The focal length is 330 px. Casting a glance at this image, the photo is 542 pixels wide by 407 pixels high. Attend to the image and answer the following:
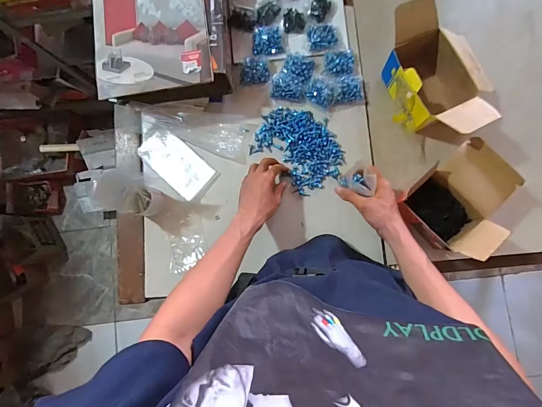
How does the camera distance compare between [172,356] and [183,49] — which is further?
[183,49]

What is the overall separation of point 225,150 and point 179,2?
28.7cm

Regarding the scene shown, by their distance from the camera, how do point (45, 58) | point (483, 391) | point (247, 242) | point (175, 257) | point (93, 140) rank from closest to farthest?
point (483, 391), point (247, 242), point (175, 257), point (45, 58), point (93, 140)

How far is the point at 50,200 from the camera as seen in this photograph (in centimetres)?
148.6

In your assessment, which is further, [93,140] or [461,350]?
[93,140]

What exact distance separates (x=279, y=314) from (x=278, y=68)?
54.7 centimetres

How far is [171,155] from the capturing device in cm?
67.3

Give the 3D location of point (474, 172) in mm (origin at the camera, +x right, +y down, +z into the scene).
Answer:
(360, -56, 553)

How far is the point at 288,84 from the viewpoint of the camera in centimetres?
65.0

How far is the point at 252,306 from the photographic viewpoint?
0.942 ft

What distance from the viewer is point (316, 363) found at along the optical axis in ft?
0.823

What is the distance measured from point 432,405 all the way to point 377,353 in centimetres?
5.7

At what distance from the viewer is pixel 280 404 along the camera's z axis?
207 mm

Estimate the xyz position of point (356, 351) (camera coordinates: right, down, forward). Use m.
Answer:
(0.071, 0.121, 0.270)

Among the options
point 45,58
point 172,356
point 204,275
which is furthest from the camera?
point 45,58

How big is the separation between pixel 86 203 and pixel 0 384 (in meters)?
0.818

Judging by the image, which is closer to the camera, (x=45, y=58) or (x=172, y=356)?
(x=172, y=356)

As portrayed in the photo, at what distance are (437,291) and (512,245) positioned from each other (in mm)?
305

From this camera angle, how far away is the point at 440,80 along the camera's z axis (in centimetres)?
63.2

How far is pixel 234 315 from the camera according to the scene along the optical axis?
275mm

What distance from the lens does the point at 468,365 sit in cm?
24.1

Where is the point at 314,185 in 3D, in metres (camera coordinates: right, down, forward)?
(0.089, -0.037, 0.652)

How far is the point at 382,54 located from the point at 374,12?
0.315ft
